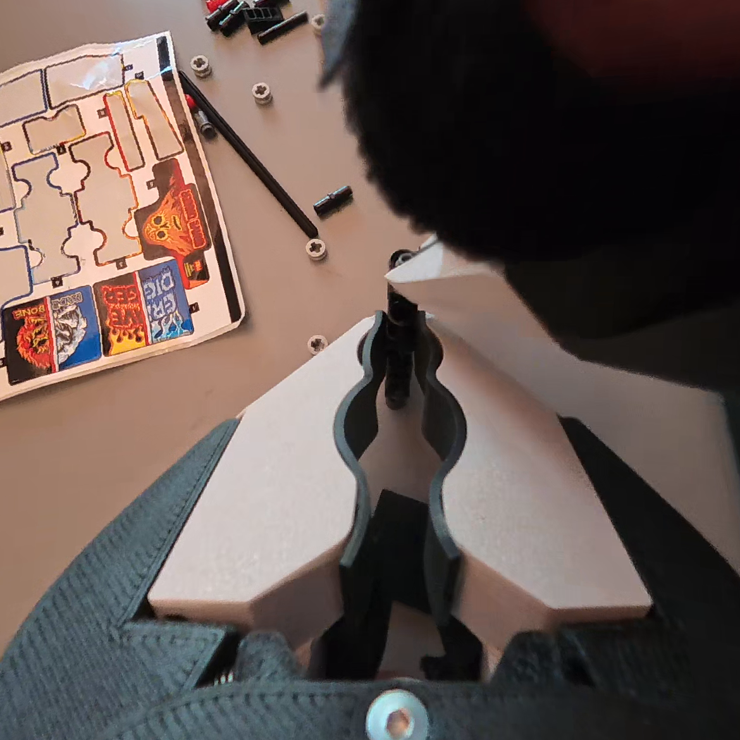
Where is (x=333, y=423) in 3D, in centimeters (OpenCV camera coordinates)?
(-0.6, 1.0, 9.4)

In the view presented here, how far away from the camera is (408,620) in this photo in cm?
16.4

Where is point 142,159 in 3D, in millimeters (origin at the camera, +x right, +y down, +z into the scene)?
(-90, -85, 212)

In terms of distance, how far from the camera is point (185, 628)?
6.3cm

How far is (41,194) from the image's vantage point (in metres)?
0.213

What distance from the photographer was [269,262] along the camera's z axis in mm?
198

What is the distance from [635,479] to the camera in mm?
79

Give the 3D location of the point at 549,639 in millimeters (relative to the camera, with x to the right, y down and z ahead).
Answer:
(21, 32, 58)

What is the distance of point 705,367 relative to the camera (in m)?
0.041

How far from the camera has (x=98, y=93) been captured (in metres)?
0.219

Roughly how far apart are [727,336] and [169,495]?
0.249 ft

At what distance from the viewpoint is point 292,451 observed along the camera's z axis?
8.8cm

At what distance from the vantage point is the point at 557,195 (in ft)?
0.116

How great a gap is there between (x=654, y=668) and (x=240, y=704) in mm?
45
